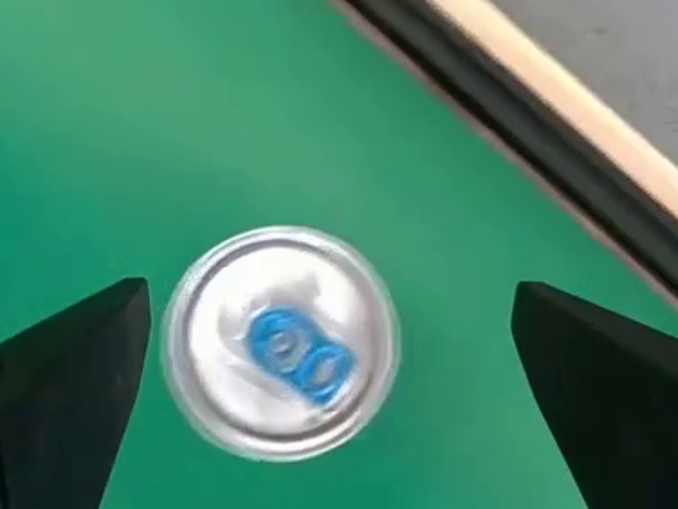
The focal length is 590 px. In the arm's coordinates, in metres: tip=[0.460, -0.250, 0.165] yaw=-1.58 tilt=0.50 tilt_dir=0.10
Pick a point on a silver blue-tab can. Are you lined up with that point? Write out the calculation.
Silver blue-tab can: at (280, 349)
Where the gripper would land: (329, 302)
Offset right in the image ≈ -0.011 m
Offset up in the image ≈ -0.011 m
Image right, in the arm's axes = (cos(yaw), sin(yaw)) = (cos(-1.58), sin(-1.58)) = (-0.009, -1.000)
Image up, in the arm's axes = (-sin(yaw), cos(yaw)) = (1.000, -0.009)
Move = offset right · image right + offset up · image up = -0.011 · (-0.009, -1.000) + (-0.011) · (1.000, -0.009) = (-0.011, 0.011) m
Target = tip + move = (0.460, -0.250) + (-0.011, 0.011) = (0.449, -0.239) m
Distance to move = √((-0.011)² + 0.011²) = 0.016 m
Lined up (within 0.02 m)? 0.016 < 0.02, so yes
